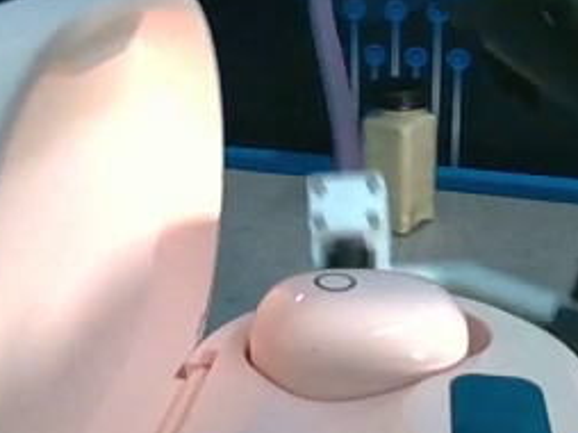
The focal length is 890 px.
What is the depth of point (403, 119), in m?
0.601
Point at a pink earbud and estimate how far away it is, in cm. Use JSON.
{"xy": [333, 331], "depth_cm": 8.1}
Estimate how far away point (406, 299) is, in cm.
8.5
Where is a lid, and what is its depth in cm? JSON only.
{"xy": [19, 260], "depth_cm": 6.5}
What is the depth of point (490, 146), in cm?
76.8
